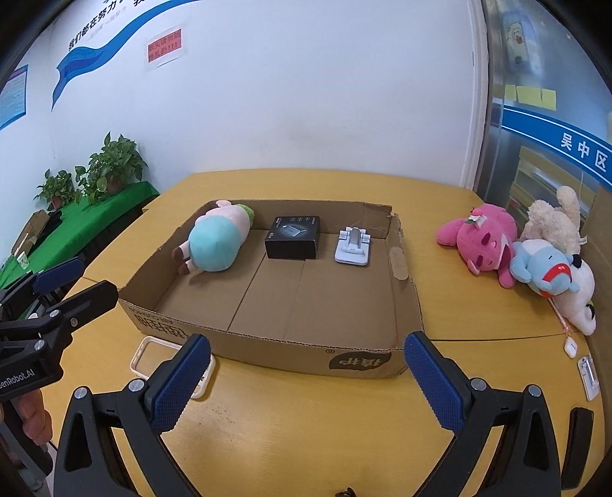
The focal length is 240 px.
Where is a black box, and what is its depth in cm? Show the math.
Position in the image: (292, 237)
Edges: (265, 237), (318, 237)
Size in pixels = 318 - 265 = 53 px
Real size ≈ 10.5 cm
Depth = focal length * real size / size in pixels = 240 * 10.5 / 53 = 47.5 cm
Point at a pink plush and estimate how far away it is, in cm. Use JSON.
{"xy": [483, 237], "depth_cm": 38.3}
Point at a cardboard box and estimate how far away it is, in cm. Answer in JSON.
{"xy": [319, 316], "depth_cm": 36.4}
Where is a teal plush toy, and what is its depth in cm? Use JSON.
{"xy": [213, 244], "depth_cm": 38.6}
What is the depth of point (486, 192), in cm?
80.6
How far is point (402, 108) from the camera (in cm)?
72.6
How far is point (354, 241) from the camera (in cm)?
47.3
